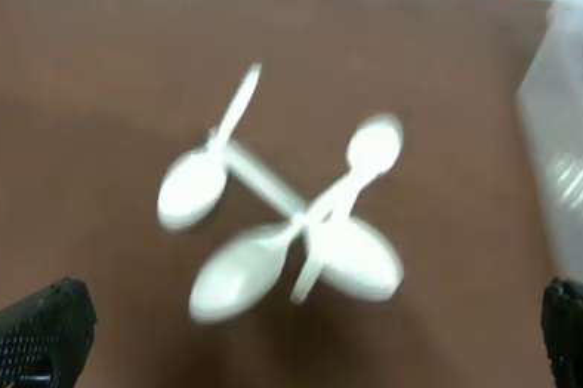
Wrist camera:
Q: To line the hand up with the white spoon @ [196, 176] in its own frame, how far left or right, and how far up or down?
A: 7.5 centimetres left, 9.1 centimetres down
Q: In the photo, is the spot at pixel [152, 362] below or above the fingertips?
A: below
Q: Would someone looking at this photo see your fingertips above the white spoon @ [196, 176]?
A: no
